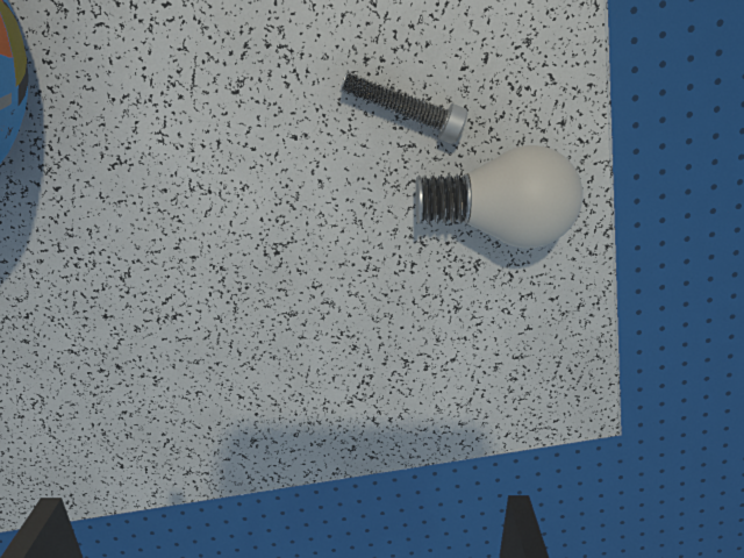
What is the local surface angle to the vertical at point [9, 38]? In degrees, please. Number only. 16
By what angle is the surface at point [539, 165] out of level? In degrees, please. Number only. 49
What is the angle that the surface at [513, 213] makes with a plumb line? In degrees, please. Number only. 59
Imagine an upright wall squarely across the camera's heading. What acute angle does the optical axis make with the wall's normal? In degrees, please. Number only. 68
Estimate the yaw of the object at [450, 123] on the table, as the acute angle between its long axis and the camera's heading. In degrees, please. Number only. 69
